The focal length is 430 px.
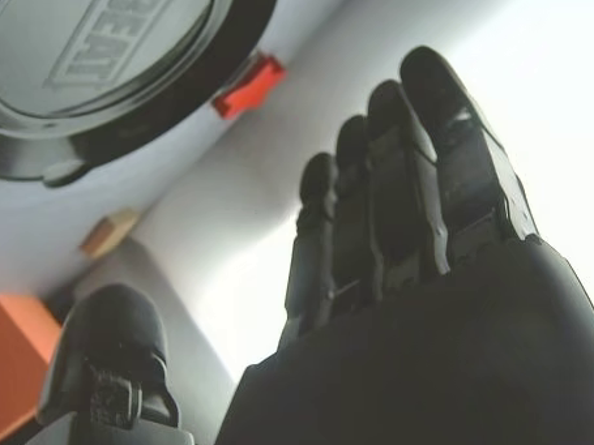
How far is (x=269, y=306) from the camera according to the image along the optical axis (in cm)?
50.3

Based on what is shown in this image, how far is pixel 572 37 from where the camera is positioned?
333mm

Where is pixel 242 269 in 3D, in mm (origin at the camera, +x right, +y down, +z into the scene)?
(-62, 54, 495)

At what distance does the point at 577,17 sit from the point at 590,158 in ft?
0.38

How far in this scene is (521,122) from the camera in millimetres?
366

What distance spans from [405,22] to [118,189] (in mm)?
278

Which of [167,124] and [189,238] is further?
[189,238]

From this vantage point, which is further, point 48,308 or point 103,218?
point 48,308

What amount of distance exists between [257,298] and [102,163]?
281mm

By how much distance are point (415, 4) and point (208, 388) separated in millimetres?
485

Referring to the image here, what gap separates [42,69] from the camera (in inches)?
7.58

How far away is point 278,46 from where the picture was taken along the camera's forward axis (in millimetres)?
342

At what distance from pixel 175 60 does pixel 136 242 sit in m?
0.31

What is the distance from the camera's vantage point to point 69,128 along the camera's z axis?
240mm

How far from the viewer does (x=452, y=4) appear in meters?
0.34

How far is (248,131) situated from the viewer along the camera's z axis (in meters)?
0.44

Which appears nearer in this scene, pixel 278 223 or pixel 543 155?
pixel 543 155

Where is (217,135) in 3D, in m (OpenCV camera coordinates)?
(-0.078, -0.086, 0.438)

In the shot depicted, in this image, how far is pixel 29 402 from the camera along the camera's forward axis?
379mm

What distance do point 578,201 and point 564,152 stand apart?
4.9 cm

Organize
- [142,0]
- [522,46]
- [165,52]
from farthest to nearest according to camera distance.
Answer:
[522,46] → [165,52] → [142,0]

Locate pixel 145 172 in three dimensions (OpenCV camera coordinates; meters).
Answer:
(-0.132, -0.043, 0.389)

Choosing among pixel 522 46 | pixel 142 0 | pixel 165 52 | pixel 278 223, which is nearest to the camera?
pixel 142 0
